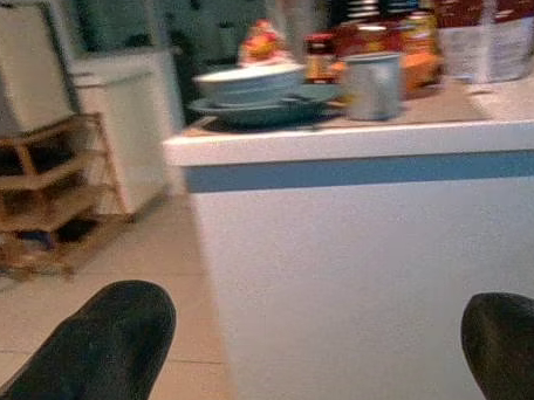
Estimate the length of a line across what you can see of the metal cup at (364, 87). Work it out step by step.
Actual span: about 7.4 cm
Opposite edges: (344, 89), (401, 85)
Apparent span = sqrt((401 - 344)^2 + (89 - 85)^2) = 57 px
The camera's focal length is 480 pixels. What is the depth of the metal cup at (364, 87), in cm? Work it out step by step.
Depth = focal length * actual span / apparent span = 480 * 7.4 / 57 = 62.3 cm
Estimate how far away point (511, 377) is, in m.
0.085
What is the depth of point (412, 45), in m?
0.853
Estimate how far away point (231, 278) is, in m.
0.752
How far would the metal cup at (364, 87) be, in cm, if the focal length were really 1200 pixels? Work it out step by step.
Depth = focal length * actual span / apparent span = 1200 * 7.4 / 57 = 155.8 cm
